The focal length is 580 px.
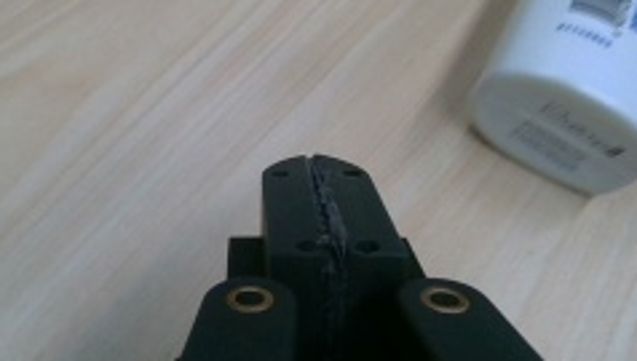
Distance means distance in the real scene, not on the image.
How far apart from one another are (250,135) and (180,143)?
0.80 inches

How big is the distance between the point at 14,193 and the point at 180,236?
0.046 m

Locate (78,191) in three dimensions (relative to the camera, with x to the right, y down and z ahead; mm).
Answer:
(-65, 3, 150)

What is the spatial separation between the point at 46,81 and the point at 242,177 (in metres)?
0.066

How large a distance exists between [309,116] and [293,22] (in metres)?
0.038

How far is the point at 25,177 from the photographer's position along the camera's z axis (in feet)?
0.488

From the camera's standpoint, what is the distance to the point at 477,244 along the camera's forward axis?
16.6 cm

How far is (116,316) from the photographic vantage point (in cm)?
13.7

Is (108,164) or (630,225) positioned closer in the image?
(108,164)

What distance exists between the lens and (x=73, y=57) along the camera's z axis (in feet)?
0.556

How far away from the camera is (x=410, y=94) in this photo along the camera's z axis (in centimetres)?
18.7

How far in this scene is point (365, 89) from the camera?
7.25 inches

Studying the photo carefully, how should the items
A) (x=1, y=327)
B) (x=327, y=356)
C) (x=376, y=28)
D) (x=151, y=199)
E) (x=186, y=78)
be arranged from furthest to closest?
(x=376, y=28) > (x=186, y=78) > (x=151, y=199) > (x=1, y=327) > (x=327, y=356)

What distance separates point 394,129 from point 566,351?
0.246 feet

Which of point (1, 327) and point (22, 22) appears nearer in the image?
point (1, 327)

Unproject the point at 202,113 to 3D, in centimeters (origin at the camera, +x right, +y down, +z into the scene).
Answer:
(-3.5, -2.0, 16.9)

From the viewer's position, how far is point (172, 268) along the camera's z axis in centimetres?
14.6

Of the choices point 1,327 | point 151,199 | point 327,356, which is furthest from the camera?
point 151,199

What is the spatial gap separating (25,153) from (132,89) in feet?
0.118

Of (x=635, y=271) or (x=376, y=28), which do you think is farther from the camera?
(x=376, y=28)

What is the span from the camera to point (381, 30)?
0.648 feet

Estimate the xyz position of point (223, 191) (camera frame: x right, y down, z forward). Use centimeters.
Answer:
(-2.7, 0.3, 15.8)

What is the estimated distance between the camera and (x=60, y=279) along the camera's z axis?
138mm
